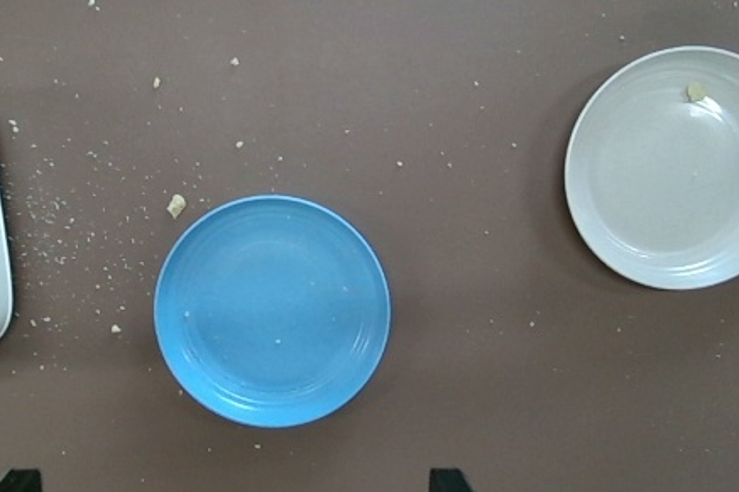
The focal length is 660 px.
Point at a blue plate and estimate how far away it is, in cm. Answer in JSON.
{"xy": [271, 300], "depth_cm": 56.5}
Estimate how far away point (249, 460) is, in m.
0.585
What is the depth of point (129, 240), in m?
0.567
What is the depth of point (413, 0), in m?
0.541
